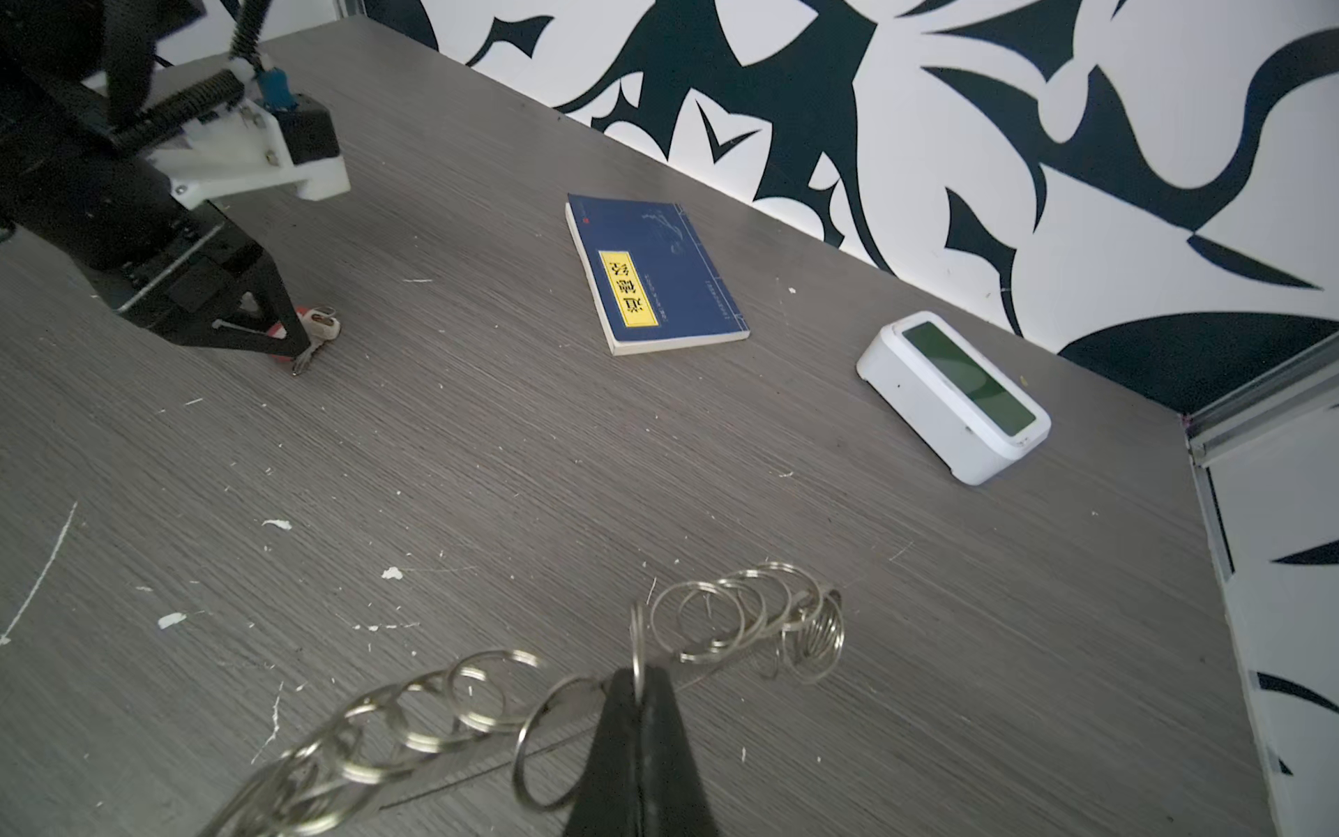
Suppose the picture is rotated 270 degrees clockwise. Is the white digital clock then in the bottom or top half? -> top
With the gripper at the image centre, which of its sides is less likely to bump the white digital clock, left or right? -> left
